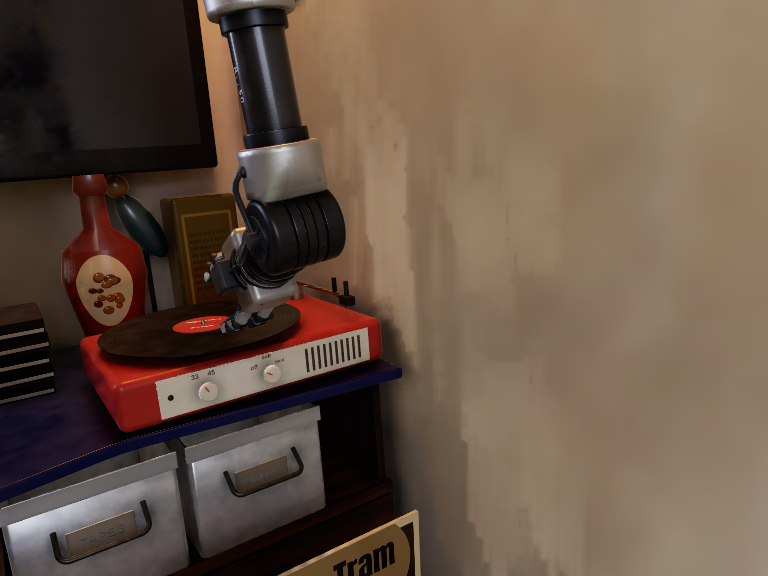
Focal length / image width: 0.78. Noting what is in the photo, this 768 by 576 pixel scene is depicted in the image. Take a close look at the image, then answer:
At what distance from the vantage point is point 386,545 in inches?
28.14

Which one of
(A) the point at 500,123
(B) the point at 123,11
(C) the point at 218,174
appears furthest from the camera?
(C) the point at 218,174

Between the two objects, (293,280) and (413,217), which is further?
(413,217)

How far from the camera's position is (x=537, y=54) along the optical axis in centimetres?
63.7

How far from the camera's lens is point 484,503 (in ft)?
2.793

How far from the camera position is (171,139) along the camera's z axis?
3.659 ft

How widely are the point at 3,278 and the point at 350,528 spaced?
30.80 inches

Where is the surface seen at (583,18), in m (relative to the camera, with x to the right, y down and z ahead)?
(0.194, -0.262, 0.584)

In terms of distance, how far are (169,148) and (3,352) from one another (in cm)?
45.2

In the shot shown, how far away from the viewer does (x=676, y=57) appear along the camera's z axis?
517 millimetres

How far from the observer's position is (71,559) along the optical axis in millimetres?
707

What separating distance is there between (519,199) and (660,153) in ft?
0.584

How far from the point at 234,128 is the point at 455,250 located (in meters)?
0.732

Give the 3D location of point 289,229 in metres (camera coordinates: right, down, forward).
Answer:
(-0.081, -0.050, 0.514)

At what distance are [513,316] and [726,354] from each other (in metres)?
0.254

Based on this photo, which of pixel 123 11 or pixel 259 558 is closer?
pixel 259 558

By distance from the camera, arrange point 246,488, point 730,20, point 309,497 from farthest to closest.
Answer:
point 309,497, point 246,488, point 730,20

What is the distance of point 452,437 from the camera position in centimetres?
88.6

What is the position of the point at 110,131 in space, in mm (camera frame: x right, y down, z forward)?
(-480, -275, 1056)

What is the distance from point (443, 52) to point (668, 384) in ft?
1.544

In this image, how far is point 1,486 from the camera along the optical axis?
26.06 inches

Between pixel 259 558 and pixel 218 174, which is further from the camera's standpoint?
pixel 218 174

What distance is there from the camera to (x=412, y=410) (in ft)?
3.158
